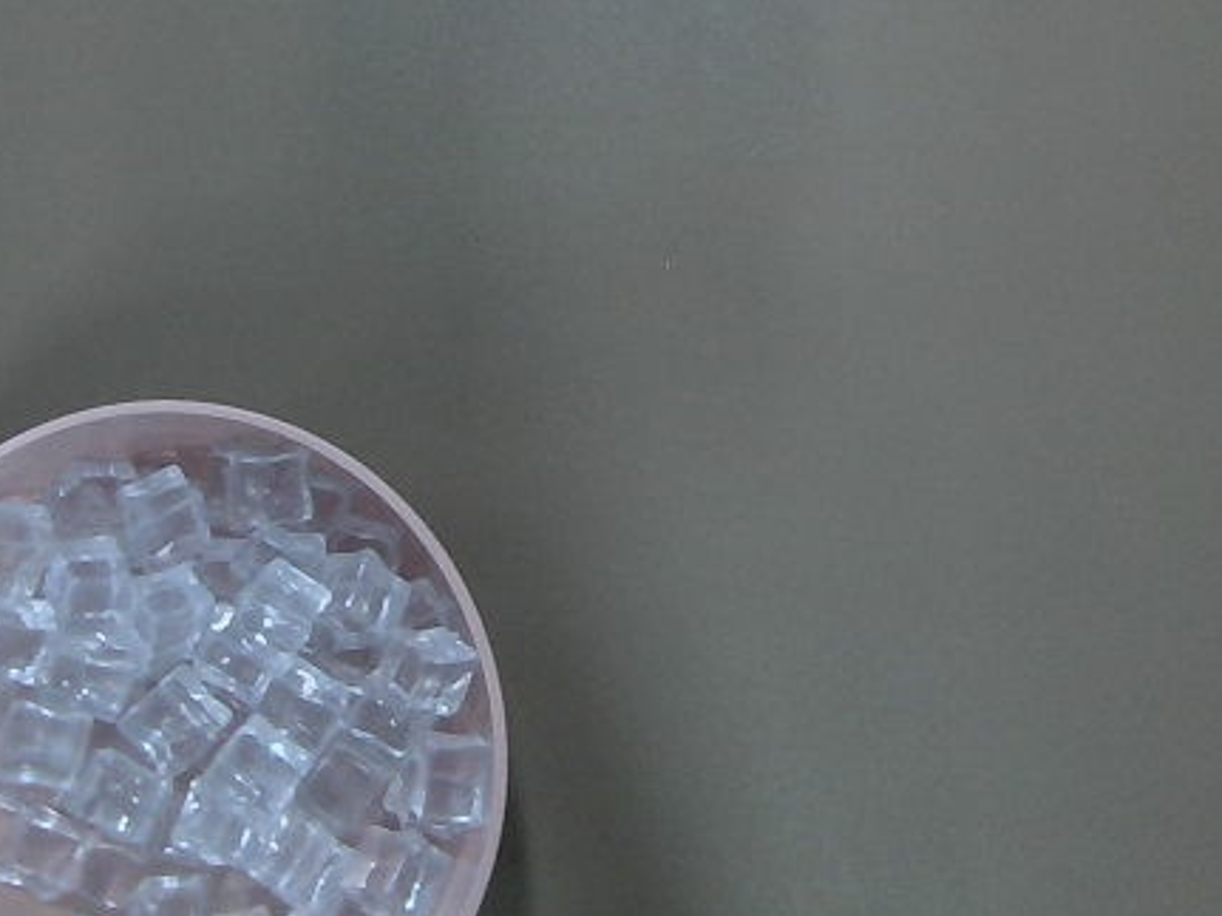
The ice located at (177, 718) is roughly 2.9 centimeters across.
